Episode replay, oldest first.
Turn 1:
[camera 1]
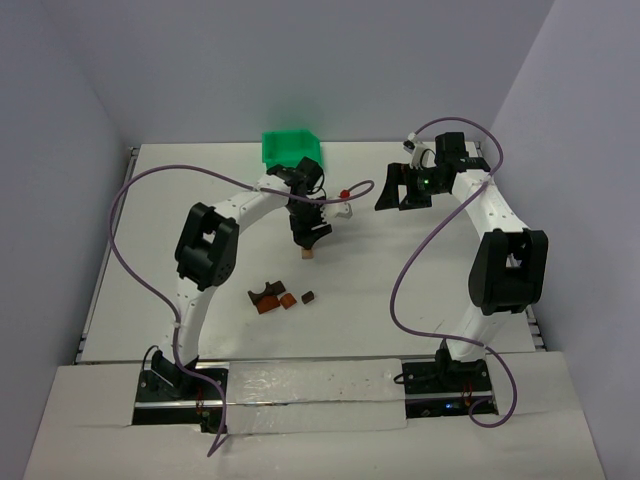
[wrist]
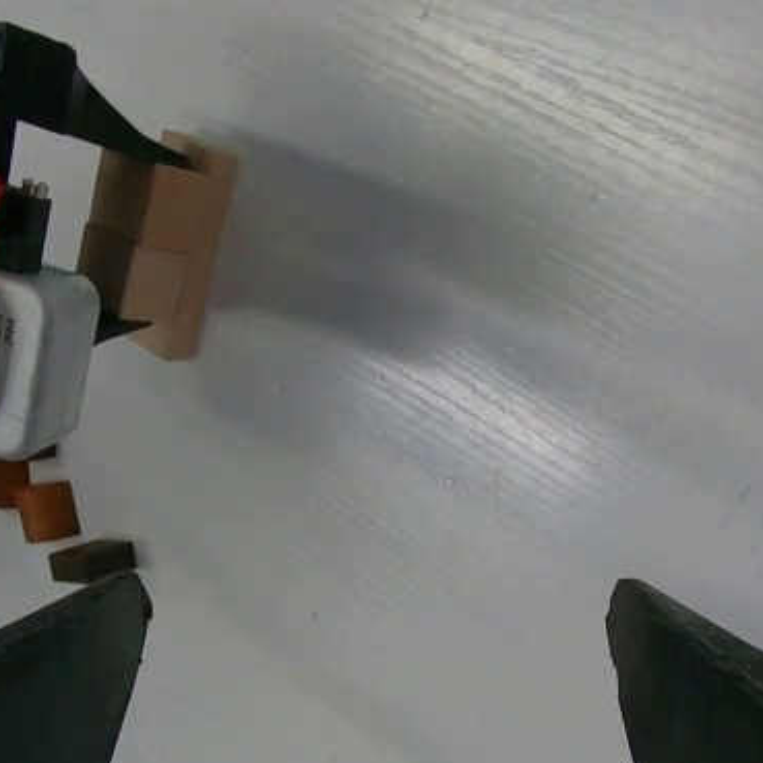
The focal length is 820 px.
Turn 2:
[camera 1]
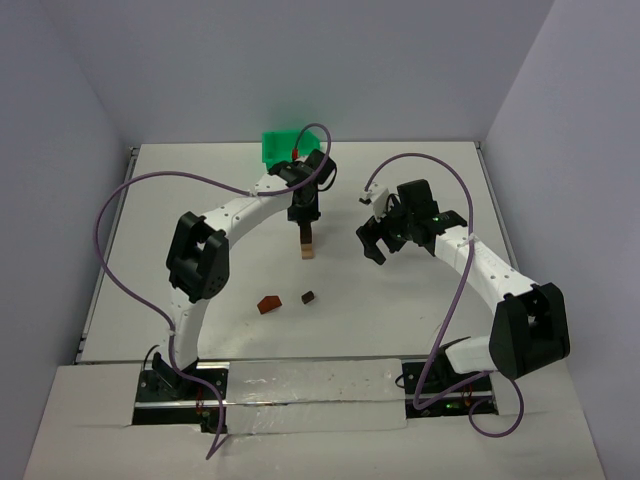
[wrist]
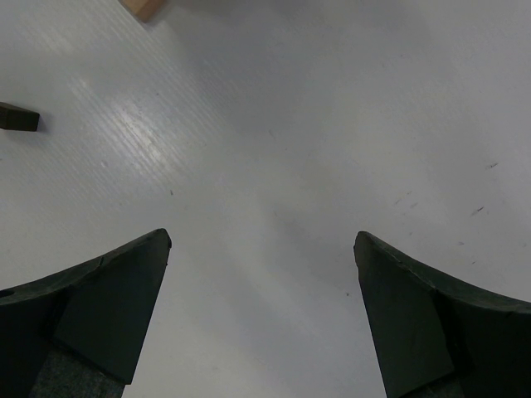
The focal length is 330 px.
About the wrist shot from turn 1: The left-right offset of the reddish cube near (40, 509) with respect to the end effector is 18.6 centimetres to the left.
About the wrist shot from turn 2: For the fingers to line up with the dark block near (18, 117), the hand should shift 17.4 centimetres to the left.
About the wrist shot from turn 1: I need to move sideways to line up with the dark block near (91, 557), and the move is 14.7 centimetres to the left.
